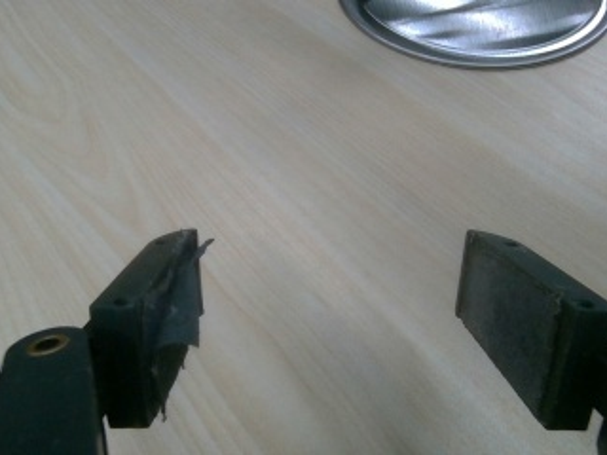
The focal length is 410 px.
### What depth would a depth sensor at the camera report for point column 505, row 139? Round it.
approximately 17 cm

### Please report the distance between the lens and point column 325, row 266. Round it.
approximately 15 cm

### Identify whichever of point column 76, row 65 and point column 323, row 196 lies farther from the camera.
point column 76, row 65

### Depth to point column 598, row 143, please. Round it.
approximately 17 cm

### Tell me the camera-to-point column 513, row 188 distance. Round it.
approximately 16 cm

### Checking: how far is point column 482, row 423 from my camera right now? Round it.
approximately 12 cm

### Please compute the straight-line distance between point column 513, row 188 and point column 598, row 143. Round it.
approximately 5 cm

